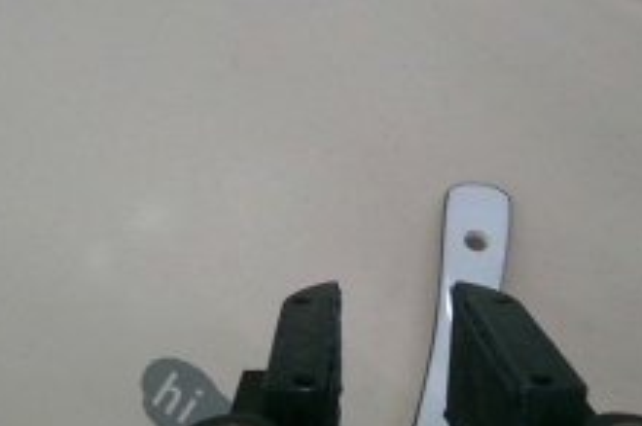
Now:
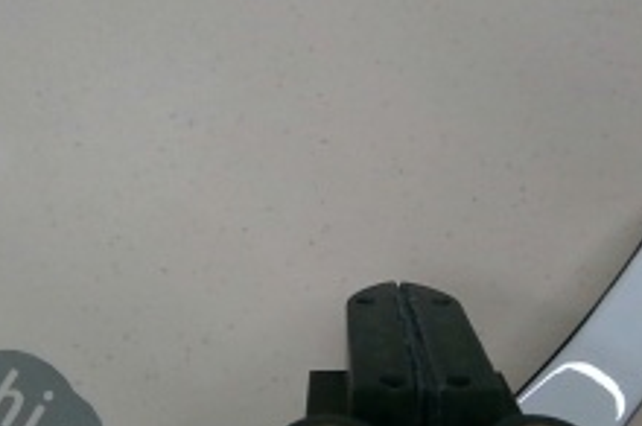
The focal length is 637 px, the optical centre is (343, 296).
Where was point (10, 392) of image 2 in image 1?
[171, 388]
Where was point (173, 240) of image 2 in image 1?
[292, 285]
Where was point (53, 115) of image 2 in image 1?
[204, 186]
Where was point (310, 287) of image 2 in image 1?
[392, 324]
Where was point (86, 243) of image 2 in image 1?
[227, 283]
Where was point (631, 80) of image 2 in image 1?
[632, 185]
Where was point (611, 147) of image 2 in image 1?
[614, 234]
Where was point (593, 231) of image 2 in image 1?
[598, 296]
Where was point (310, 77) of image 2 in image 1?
[396, 169]
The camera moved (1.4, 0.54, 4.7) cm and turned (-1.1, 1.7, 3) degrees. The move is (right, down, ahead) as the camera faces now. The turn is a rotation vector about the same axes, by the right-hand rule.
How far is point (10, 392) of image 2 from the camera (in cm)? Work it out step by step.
Match in image 1: (171, 388)
Lens distortion: small
Corrected for the turn = (171, 388) rotated by (1.1, -1.7, -3) degrees = (156, 386)
Disparity in x = 156 - 10 = 146 px
Pixels from centre = 156 - 343 = -187 px
Depth = (focal length * move right - pixels from centre * move ahead) / disparity = (637 * 1.4 - (-187) * 4.7) / 146 = (891.8 - (-878.9)) / 146 = 1770.7 / 146 = 12.1 cm
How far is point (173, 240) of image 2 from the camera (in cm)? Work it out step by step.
Match in image 1: (292, 285)
Lens distortion: small
Corrected for the turn = (292, 285) rotated by (1.1, -1.7, -3) degrees = (272, 276)
Disparity in x = 272 - 173 = 99 px
Pixels from centre = 272 - 343 = -71 px
Depth = (focal length * move right - pixels from centre * move ahead) / disparity = (637 * 1.4 - (-71) * 4.7) / 99 = (891.8 - (-333.7)) / 99 = 1225.5 / 99 = 12.4 cm
